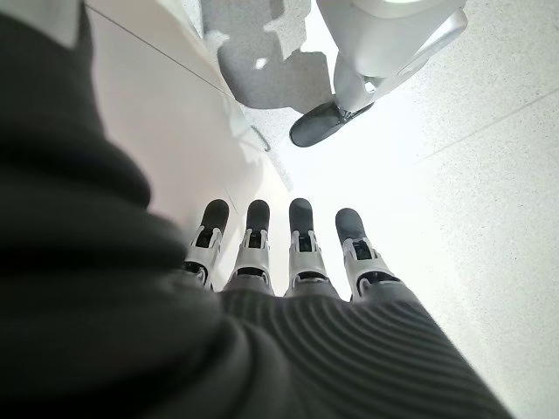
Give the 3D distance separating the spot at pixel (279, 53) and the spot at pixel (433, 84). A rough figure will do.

0.30 metres

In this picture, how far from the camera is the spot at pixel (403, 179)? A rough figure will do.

0.53 metres

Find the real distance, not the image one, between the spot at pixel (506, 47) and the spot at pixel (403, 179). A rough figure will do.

0.28 metres

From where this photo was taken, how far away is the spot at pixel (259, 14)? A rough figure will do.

0.50 metres

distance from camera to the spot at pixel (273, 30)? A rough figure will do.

0.50 metres

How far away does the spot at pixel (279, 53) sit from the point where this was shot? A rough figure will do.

0.51 metres

